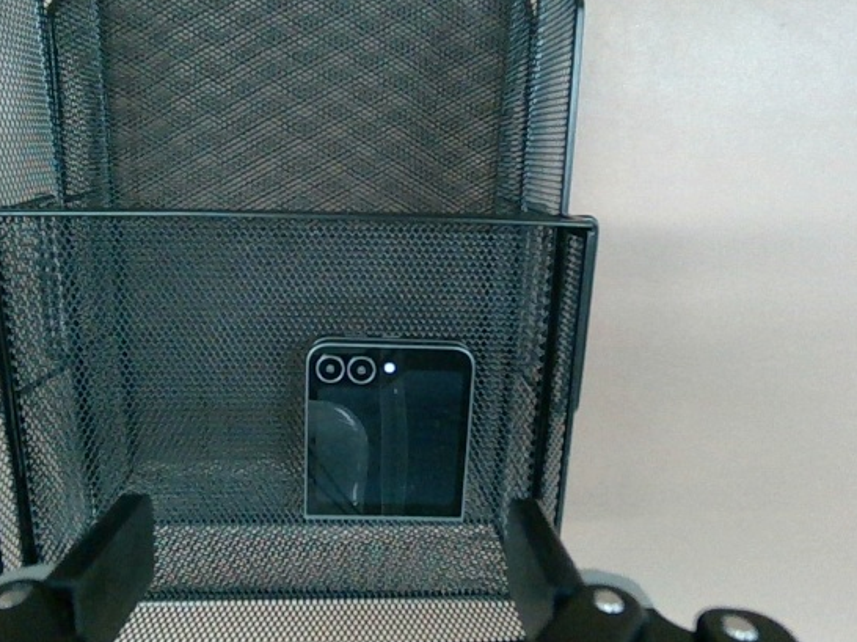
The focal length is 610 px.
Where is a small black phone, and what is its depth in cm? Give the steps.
Position in the image: (388, 401)
Endpoints: (305, 428), (468, 430)
Size in pixels = sqrt((468 - 305)**2 + (430 - 428)**2) = 163 px
Actual size ~ 7.2 cm
Distance from the camera = focal length * actual size / size in pixels = 610 * 7.2 / 163 = 26.9 cm
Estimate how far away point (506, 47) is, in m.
0.360
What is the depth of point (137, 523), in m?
0.140
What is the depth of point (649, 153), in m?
0.381
